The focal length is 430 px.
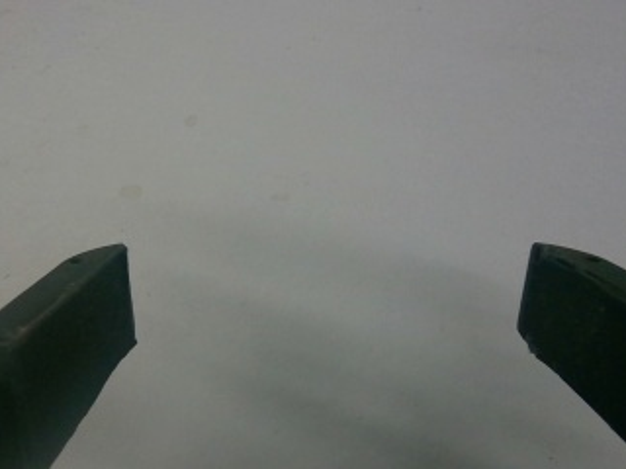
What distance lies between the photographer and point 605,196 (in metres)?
0.15

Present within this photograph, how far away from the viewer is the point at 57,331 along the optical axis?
0.06 metres

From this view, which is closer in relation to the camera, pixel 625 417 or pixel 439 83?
pixel 625 417

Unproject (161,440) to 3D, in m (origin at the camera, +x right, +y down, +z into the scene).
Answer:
(-0.038, 0.051, 0.103)

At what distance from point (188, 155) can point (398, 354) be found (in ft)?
0.33

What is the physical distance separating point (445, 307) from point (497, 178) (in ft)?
0.18

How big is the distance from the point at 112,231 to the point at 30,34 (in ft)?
0.45

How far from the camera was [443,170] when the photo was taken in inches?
5.95

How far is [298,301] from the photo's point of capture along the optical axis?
124 mm

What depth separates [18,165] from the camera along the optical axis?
0.15m

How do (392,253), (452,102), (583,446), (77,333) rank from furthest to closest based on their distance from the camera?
(452,102) → (392,253) → (583,446) → (77,333)

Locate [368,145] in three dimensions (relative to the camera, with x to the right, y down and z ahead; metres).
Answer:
(0.020, -0.033, 0.158)

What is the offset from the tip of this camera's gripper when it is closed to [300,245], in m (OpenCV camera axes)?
(-0.005, -0.003, 0.021)

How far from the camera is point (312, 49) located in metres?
0.19

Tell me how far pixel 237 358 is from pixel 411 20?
6.81 inches

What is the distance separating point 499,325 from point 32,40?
236 millimetres

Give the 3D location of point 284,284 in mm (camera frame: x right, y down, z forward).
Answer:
(-9, 15, 127)

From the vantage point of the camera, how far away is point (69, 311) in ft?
0.21

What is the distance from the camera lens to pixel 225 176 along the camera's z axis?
14.9 cm

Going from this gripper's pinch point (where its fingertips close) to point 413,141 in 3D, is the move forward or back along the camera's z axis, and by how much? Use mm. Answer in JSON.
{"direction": "forward", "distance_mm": 46}

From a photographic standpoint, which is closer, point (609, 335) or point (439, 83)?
point (609, 335)

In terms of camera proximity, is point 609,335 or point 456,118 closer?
point 609,335

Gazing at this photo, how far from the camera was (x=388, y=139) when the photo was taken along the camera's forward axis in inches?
6.27

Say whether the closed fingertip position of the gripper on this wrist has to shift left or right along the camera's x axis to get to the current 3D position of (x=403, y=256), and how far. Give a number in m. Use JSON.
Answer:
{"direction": "right", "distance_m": 0.026}

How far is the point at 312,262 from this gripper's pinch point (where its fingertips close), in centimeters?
1.8

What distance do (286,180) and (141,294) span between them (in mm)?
61

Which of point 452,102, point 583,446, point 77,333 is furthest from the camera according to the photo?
point 452,102
